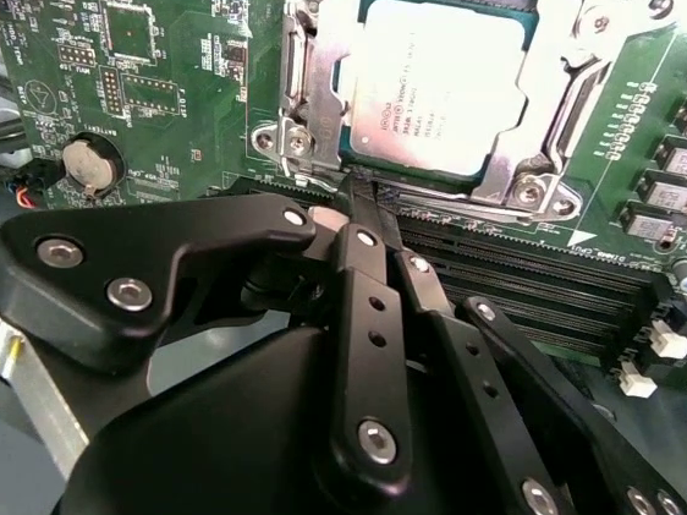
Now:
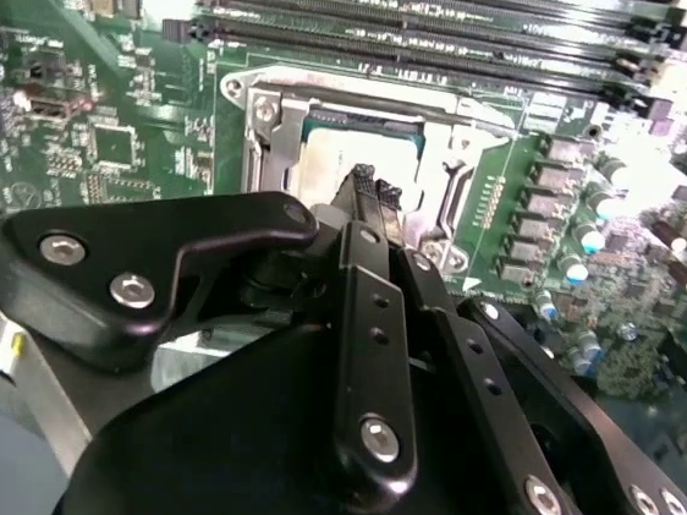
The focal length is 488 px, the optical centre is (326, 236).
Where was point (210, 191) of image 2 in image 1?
[244, 94]
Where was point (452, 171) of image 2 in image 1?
[575, 71]
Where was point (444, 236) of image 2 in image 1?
[550, 168]
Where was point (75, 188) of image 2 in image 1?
[91, 88]
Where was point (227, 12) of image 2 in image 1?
out of view
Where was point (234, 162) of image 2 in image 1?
[272, 54]
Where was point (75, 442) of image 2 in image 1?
on the gripper
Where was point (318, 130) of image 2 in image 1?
[382, 1]
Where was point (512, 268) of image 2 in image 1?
[647, 219]
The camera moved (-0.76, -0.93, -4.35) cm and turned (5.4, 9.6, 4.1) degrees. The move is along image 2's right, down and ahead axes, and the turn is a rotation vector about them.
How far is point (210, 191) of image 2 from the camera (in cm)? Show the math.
Match in image 1: (244, 94)
Lens distortion: small
With the camera's turn undone = (244, 94) rotated by (-5.4, -9.6, -4.1) degrees = (151, 147)
Shift in x = 151 - 210 = -59 px
Pixels from centre = 151 - 326 = -175 px
Depth = (focal length × move right - pixels from centre × move ahead) / shift = (488 × (-0.76) - (-175) × (-4.35)) / (-59) = (-370.88 - 761.25) / (-59) = -1132.13 / (-59) = 19.2 cm
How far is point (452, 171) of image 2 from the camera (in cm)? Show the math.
Match in image 1: (575, 71)
Lens distortion: small
With the camera's turn undone = (575, 71) rotated by (-5.4, -9.6, -4.1) degrees = (465, 117)
Shift in y = 117 - 171 = -54 px
Pixels from centre = 117 - 236 = -119 px
Depth = (focal length × move down - pixels from centre × move ahead) / shift = (488 × (-0.93) - (-119) × (-4.35)) / (-54) = (-453.84 - 517.65) / (-54) = -971.49 / (-54) = 18.0 cm
